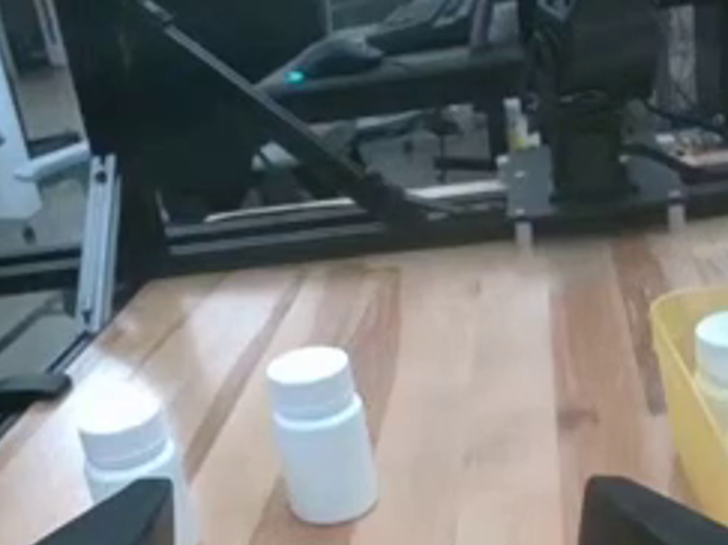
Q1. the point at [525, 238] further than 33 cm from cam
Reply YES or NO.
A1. YES

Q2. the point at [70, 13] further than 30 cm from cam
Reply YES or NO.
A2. YES

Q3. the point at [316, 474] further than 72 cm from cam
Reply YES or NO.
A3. NO

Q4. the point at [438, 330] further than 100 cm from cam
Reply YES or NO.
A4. NO

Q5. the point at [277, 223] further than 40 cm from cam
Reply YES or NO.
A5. YES

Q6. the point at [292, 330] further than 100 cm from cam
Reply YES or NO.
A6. NO

